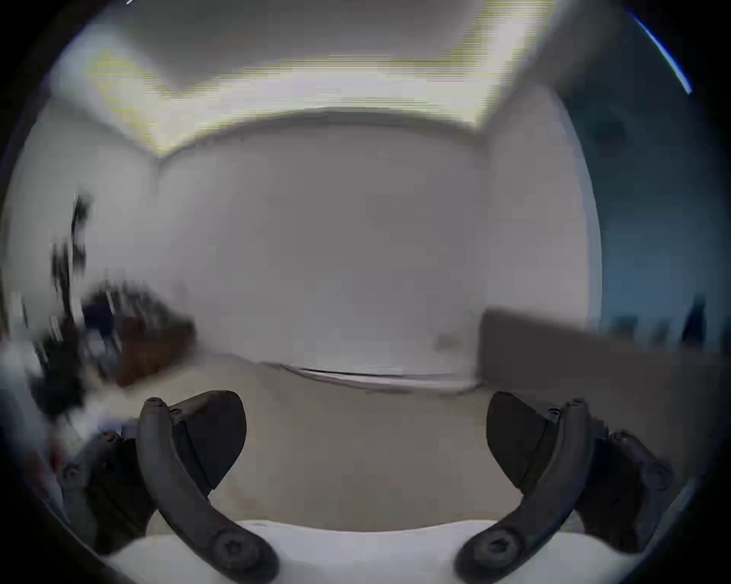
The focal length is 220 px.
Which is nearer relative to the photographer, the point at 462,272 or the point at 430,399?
the point at 430,399

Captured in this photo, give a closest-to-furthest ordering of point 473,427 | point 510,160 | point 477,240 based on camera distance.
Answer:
point 473,427
point 510,160
point 477,240

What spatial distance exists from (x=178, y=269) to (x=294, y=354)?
134.0cm

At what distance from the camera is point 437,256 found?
134.0cm

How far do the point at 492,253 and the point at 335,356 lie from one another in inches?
50.48

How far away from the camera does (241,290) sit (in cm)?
144.3

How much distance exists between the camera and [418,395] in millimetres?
1024

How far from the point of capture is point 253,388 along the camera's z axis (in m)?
1.12

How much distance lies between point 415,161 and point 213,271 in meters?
1.74

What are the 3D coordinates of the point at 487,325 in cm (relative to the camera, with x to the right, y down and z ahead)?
(82.4, 22.1, 130.9)

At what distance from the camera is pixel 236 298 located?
4.757 feet

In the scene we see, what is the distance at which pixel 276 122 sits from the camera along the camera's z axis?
131.4 cm

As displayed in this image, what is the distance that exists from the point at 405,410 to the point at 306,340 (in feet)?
2.70

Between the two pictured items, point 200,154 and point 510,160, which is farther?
point 200,154

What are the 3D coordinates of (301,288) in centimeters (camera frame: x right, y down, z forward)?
(-43.0, -2.6, 141.4)

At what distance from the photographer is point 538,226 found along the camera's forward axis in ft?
2.68

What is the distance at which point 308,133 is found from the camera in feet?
4.41

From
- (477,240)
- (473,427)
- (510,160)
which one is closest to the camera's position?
(473,427)

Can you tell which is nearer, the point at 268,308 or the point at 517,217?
the point at 517,217

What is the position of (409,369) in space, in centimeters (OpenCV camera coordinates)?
(30.1, 52.5, 140.1)

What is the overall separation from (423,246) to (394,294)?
1.199 feet

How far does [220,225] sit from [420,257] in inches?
60.45

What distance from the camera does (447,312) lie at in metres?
1.36
